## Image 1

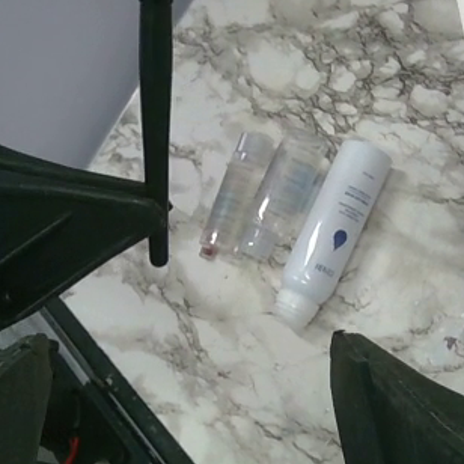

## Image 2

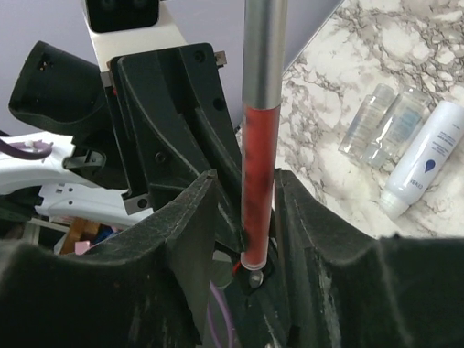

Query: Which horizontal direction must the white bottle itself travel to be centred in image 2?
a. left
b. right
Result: a
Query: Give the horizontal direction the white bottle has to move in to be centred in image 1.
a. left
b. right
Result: a
